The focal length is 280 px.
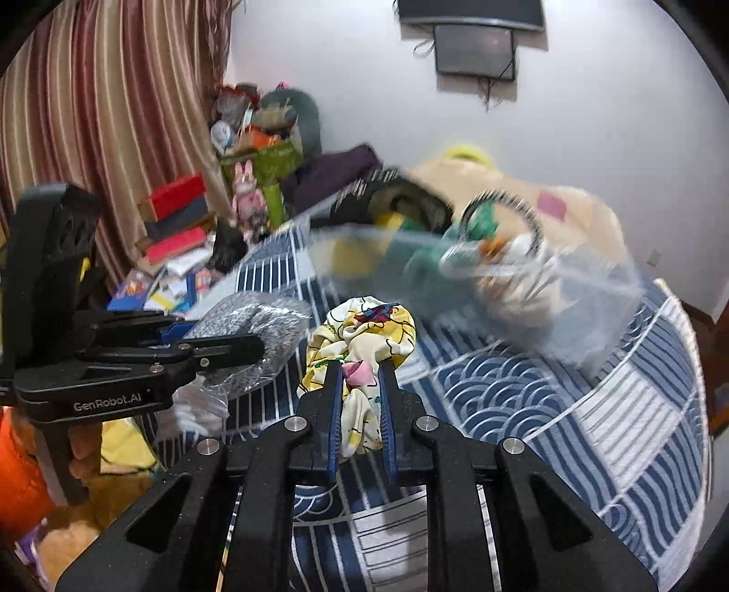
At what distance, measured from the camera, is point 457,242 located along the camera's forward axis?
0.499 ft

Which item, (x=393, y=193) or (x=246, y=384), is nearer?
(x=246, y=384)

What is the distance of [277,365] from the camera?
16.1 centimetres

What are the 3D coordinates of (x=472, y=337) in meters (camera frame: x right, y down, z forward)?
(0.083, 0.025, 0.190)

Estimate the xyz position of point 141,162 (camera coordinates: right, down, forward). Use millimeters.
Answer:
(-1238, -807, 1110)

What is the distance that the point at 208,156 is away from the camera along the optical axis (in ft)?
4.62

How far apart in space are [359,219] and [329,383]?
0.13 m

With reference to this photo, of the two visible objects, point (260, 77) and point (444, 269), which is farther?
point (260, 77)

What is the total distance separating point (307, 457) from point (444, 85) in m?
1.59

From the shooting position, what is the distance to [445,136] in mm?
1256

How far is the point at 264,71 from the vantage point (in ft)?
4.52

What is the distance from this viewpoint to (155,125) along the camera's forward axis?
1.09 m

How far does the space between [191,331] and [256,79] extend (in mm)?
2147

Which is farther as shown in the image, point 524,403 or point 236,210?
point 236,210

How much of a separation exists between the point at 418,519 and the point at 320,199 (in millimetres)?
711

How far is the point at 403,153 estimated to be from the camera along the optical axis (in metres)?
1.43

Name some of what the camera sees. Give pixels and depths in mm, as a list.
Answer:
- yellow-and-white printed cloth (360, 337): 124 mm

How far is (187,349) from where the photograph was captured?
117 mm
